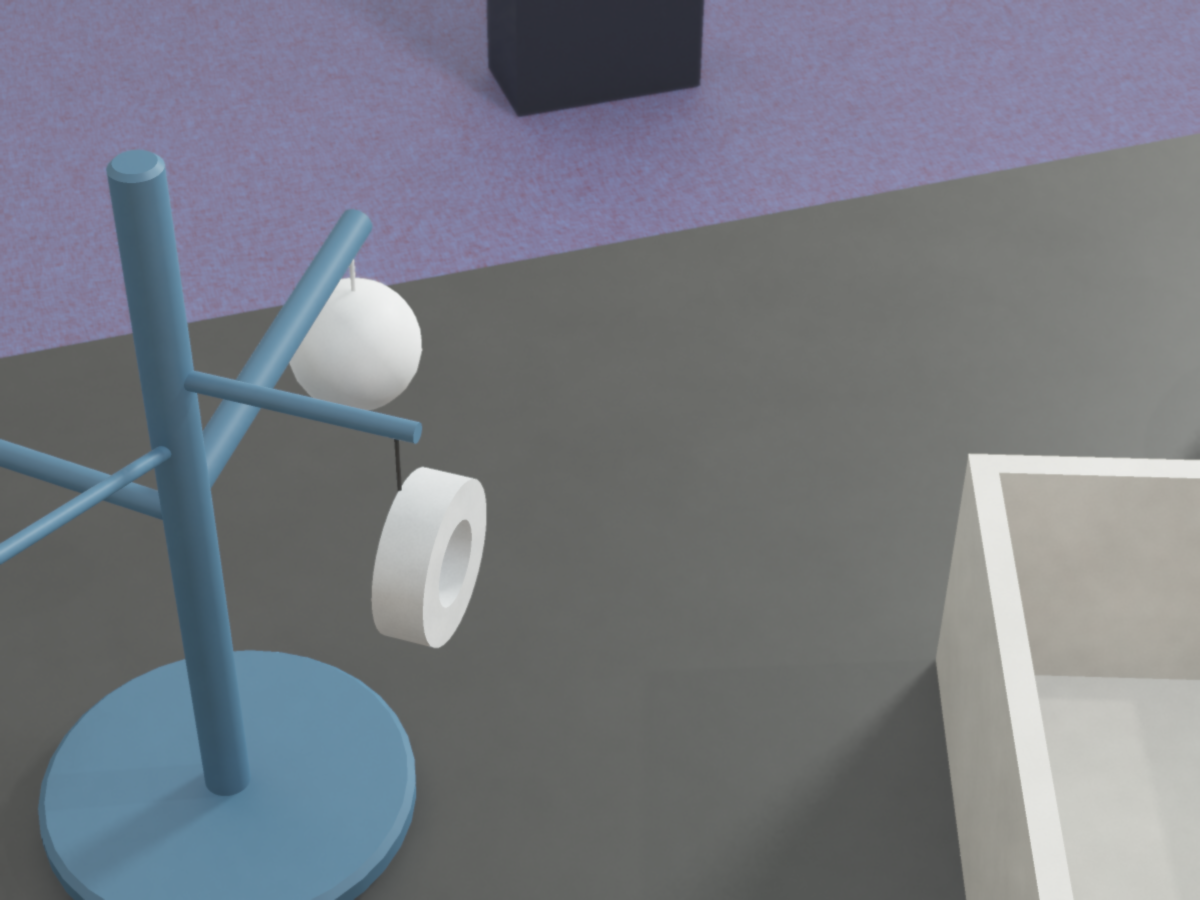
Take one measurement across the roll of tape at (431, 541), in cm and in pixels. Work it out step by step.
Real span ≈ 6.0 cm
Opposite edges: (407, 640), (449, 473)
Span in pixels = √((449 - 407)² + (640 - 473)²) = 172 px
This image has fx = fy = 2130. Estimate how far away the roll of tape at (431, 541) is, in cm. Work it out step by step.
Distance from the camera = focal length × real span / span in pixels = 2130 × 6.0 / 172 = 74.3 cm
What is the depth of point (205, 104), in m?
3.015
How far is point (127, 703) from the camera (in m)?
0.907
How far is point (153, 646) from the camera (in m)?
0.953
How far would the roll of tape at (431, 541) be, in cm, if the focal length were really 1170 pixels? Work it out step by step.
Distance from the camera = focal length × real span / span in pixels = 1170 × 6.0 / 172 = 40.8 cm
